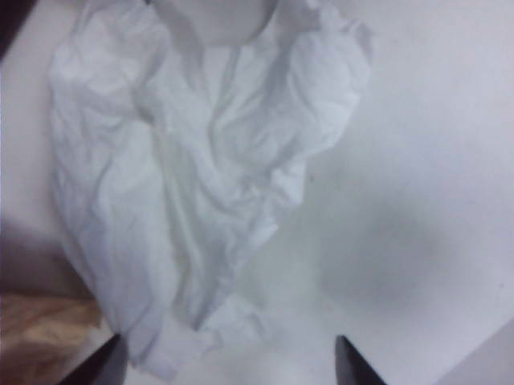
Along the image's vertical axis, the tan ball at 39,329 is displaced from the white ball at 200,176 in this direction: down.
From the jaws, the white ball at 200,176 is off to the left as seen in the photo.
If the white ball at 200,176 were picked up and set down at the tan ball at 39,329, it would have traveled across the image to the left.
